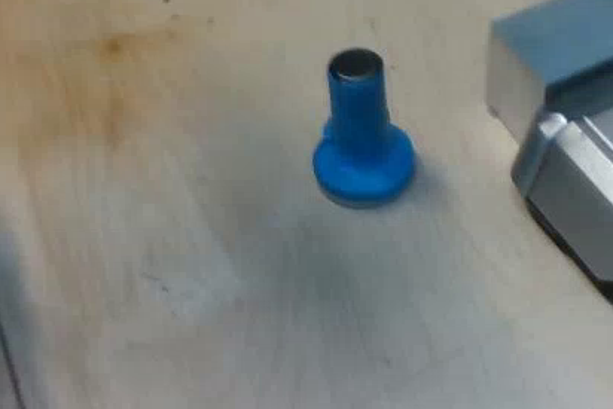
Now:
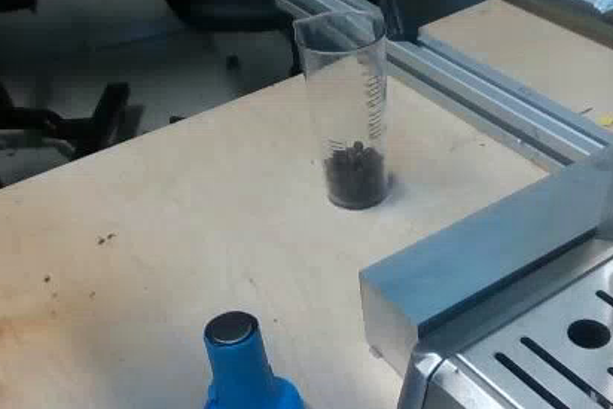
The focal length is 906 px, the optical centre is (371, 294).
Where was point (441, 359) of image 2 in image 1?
[566, 121]
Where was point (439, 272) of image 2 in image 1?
[576, 32]
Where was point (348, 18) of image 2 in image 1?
out of view
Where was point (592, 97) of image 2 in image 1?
out of view
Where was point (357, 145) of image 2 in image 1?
out of view
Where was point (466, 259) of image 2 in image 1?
[607, 21]
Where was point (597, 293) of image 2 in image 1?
out of view
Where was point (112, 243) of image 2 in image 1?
out of view
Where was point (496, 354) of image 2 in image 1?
out of view
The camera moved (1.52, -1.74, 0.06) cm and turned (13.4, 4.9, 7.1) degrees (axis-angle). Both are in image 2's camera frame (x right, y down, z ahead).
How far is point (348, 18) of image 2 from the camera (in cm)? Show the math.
Same point in image 1: out of view, so can't triangulate
Depth by eye ~ 54.2 cm
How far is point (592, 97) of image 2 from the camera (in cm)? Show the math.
Same point in image 1: out of view, so can't triangulate
Depth by eye ~ 66.4 cm
